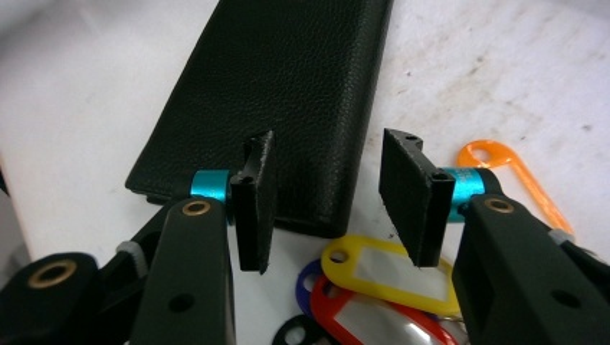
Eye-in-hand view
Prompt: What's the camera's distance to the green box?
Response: There isn't a green box in this view.

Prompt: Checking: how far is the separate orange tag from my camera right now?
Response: Approximately 10.9 centimeters

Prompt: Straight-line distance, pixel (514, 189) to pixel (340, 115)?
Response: Approximately 6.5 centimeters

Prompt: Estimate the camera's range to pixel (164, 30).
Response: Approximately 20.0 centimeters

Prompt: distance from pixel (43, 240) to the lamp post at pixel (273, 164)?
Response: This photo doesn't show any lamp post.

